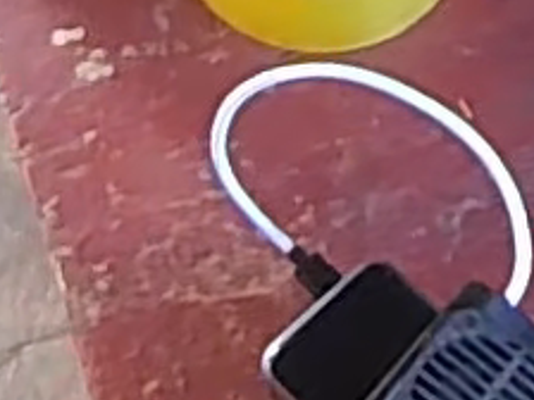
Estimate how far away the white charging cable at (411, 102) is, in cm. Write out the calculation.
Edge pixels: (207, 140), (527, 205)
Actual span ≈ 9.9 cm
Apparent span = √((527 − 207)² + (205 − 140)²) = 327 px
Focal length ≈ 1420 px
Depth = focal length × actual span / apparent span = 1420 × 9.9 / 327 = 43.0 cm
